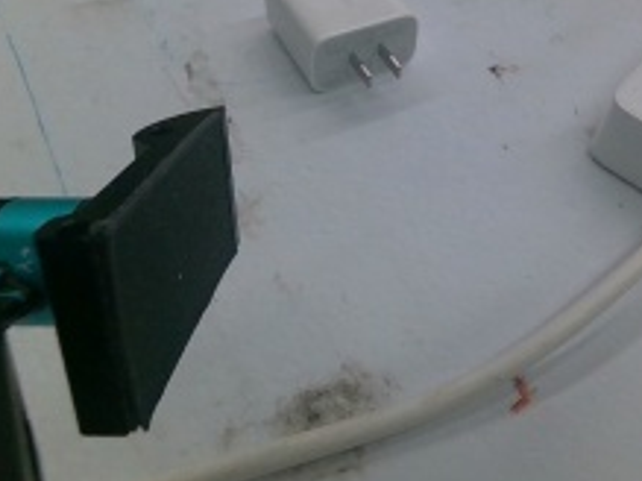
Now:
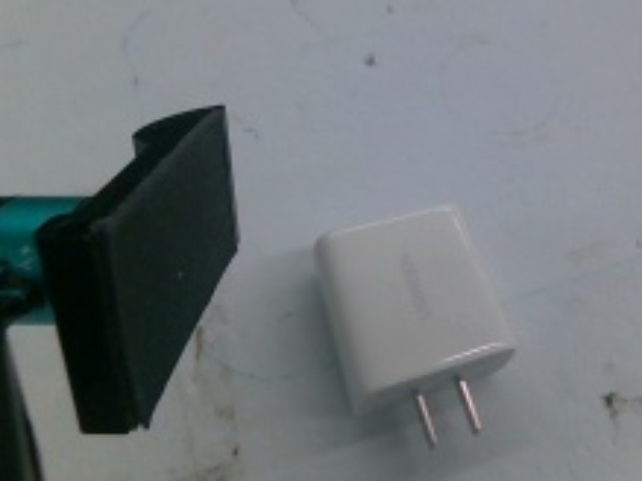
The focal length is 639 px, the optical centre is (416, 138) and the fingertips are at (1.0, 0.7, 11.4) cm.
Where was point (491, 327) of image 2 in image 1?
[394, 8]
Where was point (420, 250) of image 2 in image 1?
out of view
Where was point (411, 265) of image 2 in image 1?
out of view
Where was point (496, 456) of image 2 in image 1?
[417, 103]
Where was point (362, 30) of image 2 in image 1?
out of view
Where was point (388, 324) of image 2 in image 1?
[325, 12]
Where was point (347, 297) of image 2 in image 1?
[292, 3]
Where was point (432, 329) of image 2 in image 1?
[355, 10]
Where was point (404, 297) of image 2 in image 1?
out of view
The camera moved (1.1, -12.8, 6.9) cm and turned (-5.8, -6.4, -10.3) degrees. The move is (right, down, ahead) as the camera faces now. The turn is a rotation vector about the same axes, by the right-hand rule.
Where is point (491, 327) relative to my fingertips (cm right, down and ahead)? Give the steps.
Same point in image 1: (394, 8)
Lens distortion: small
With the camera's turn undone = (394, 8) rotated by (5.8, 6.4, 10.3) degrees = (496, -57)
Shift in y = -57 - 327 = -384 px
Pixels from centre = -57 - 138 = -195 px
Depth = (focal length * move down - pixels from centre * move ahead) / shift = (639 * (-12.8) - (-195) * 6.9) / (-384) = (-8179.2 - (-1345.5)) / (-384) = -6833.7 / (-384) = 17.8 cm
Right of the camera = (x - centre x) * depth / focal length = (491 - 416) * 17.8 / 639 = 2.1 cm
Down from the camera = (y - centre y) * depth / focal length = (327 - 138) * 17.8 / 639 = 5.3 cm
From the fingertips = (right, down, depth) - fingertips = (2.1, 5.3, 17.8) - (1.0, 0.7, 11.4) = (1.1, 4.6, 6.4) cm
Between the fingers? no
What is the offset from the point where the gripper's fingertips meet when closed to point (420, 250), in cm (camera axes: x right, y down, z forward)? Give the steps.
Same point in image 1: out of view, so can't triangulate
Depth ~ 18.9 cm
Right of the camera = (x - centre x) * depth / focal length = (420 - 416) * 18.9 / 639 = 0.1 cm
Down from the camera = (y - centre y) * depth / focal length = (250 - 138) * 18.9 / 639 = 3.3 cm
From the fingertips = (right, down, depth) - fingertips = (0.1, 3.3, 18.9) - (1.0, 0.7, 11.4) = (-0.9, 2.6, 7.5) cm
Between the fingers? no
